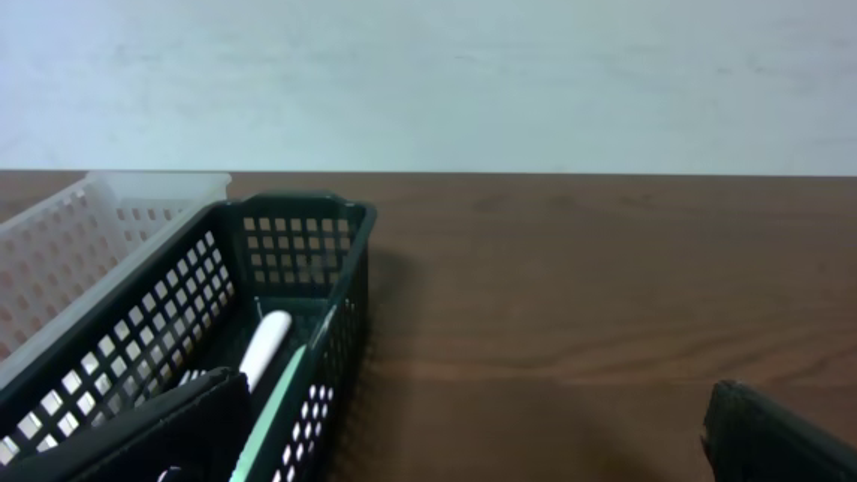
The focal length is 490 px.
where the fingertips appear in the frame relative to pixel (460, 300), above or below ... below
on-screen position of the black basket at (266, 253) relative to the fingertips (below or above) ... above
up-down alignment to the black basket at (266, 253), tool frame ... 9.7 centimeters down
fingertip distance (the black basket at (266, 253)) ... 32.4 centimeters
